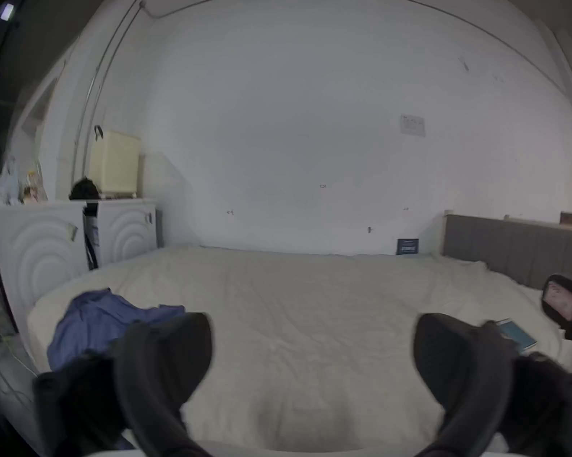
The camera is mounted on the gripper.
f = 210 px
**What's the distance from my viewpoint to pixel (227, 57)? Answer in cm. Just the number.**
131

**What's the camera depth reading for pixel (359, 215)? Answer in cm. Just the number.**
133

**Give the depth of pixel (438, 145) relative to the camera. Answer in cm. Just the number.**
118

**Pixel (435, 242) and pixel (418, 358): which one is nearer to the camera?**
pixel (418, 358)

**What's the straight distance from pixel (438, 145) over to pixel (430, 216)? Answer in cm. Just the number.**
56

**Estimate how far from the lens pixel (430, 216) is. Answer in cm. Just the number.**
125

